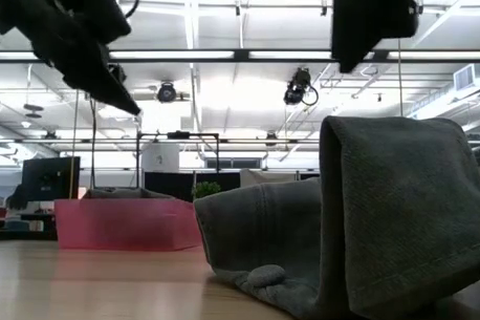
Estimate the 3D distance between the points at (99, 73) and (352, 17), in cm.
27.9
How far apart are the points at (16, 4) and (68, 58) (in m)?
0.114
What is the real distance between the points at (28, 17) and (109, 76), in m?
0.128
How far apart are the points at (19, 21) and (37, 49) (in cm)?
11.7
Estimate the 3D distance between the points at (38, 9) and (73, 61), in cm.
9.6
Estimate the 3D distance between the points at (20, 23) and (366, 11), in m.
0.395
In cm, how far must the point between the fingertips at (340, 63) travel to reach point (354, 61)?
1.5
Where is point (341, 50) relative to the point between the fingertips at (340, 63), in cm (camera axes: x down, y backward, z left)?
-0.5, 1.5, 0.5
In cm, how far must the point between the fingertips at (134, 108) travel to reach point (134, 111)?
1.7
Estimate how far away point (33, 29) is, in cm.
42.2
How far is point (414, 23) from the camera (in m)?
0.329
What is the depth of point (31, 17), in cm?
41.8
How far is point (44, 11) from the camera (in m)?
0.420
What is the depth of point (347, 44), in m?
0.272
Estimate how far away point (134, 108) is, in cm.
45.4
